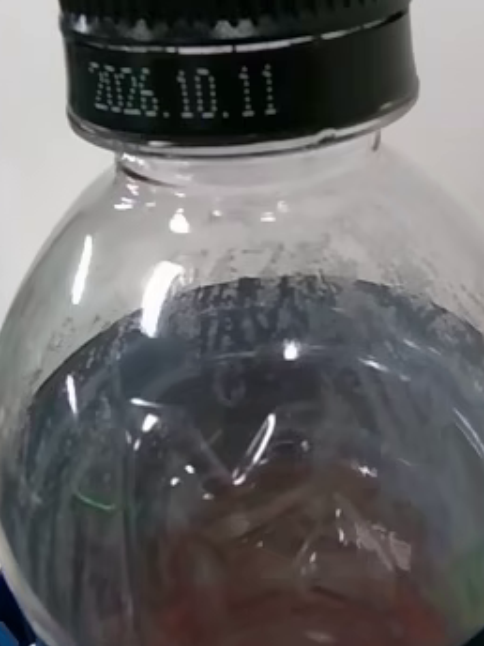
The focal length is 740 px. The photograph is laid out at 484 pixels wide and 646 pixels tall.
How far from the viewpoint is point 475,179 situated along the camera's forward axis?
0.28m

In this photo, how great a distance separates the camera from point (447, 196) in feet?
0.95

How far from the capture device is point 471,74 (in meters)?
0.26

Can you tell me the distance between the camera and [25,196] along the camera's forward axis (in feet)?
2.01

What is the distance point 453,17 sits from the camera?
252mm

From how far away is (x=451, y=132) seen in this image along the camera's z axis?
0.27m

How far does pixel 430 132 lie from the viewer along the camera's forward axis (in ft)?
0.92
